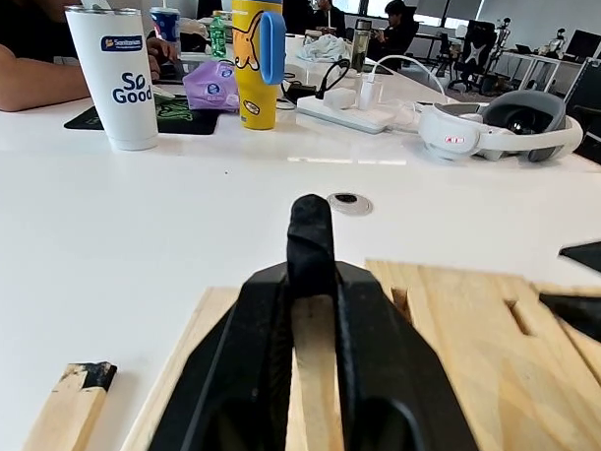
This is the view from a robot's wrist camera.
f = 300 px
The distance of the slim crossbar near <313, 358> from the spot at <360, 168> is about thirty-seven centimetres.
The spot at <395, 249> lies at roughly twenty-eight centimetres from the camera.
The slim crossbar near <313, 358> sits nine centimetres from the camera.
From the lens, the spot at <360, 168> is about forty-three centimetres away.
